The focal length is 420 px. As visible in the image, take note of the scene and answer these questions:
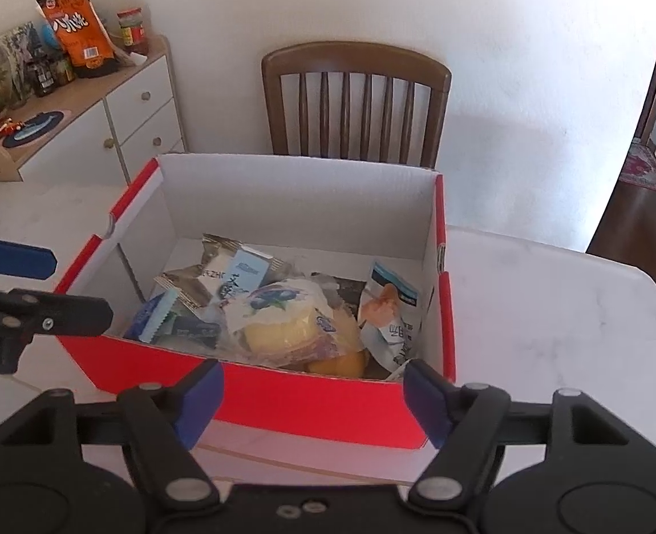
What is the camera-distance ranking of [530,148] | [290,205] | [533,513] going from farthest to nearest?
1. [530,148]
2. [290,205]
3. [533,513]

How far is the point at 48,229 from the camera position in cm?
48.7

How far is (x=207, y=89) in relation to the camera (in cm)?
107.8

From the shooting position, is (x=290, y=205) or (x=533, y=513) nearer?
(x=533, y=513)

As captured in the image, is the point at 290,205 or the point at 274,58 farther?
the point at 274,58

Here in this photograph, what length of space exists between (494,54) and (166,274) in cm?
90.4

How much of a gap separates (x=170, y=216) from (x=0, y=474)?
419 millimetres

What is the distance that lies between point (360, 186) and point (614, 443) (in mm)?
336

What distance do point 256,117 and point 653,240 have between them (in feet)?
6.307

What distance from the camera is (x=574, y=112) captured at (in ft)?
3.009

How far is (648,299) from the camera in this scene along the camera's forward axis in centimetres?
39.1

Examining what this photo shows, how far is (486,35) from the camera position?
843 millimetres

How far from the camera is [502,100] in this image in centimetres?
95.0

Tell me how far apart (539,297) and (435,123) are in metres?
0.669

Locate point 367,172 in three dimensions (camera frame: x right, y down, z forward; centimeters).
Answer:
(3.5, -8.4, 37.0)

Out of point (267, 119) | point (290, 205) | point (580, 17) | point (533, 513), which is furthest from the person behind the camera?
point (267, 119)

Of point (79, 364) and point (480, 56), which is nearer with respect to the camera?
point (79, 364)

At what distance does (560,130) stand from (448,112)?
31.1 cm

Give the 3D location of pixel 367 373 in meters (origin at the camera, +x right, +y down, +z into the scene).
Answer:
(0.030, 0.081, 0.317)

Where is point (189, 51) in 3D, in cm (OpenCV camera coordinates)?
(-37.0, -58.4, 99.9)

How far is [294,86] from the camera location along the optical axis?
39.24 inches

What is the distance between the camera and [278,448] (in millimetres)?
299

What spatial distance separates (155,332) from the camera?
0.293 metres
